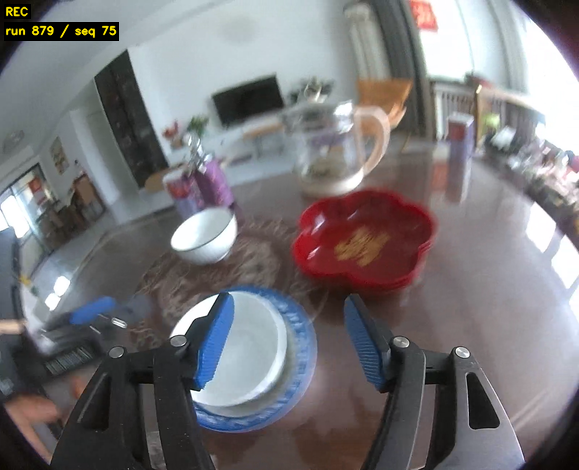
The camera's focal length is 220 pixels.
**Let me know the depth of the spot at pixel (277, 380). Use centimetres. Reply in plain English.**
It's roughly 15.9 centimeters from the lens.

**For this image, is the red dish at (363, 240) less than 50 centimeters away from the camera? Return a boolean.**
True

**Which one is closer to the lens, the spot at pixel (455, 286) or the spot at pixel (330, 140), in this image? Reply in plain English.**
That would be the spot at pixel (455, 286).

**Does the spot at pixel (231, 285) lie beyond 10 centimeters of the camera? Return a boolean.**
True

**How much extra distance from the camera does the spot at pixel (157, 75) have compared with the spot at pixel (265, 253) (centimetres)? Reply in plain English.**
172.9 centimeters more distance.

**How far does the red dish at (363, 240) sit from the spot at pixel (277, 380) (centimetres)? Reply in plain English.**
I'd say 20.3 centimeters.

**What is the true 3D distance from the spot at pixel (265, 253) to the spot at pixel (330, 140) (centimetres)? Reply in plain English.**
About 23.8 centimeters, straight-line.

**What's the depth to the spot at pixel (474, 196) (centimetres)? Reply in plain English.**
31.5 centimeters.

